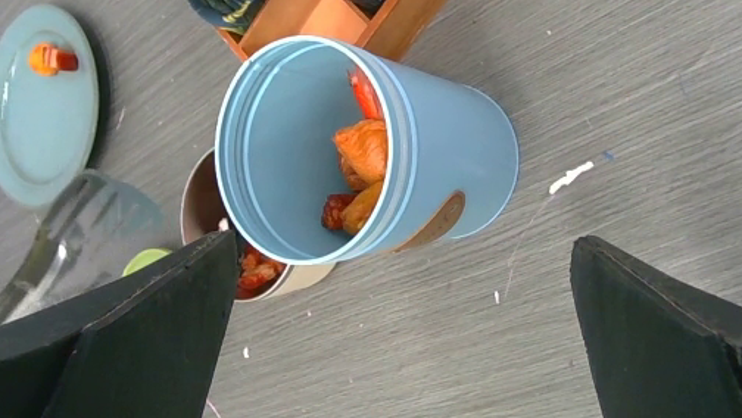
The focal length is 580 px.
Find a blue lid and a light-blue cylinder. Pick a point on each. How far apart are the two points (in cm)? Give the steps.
Blue lid: at (40, 119), depth ≈ 63.2 cm
Light-blue cylinder: at (289, 97), depth ≈ 30.8 cm
Offset across the image ≈ 34.4 cm
Depth offset = 63.2 − 30.8 = 32.4 cm
Distance = √(offset across the image² + depth offset²) = √(34.4² + 32.4²) = 47.3 cm
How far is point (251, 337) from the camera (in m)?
0.487
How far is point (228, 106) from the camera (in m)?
0.286
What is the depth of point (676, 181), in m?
0.327
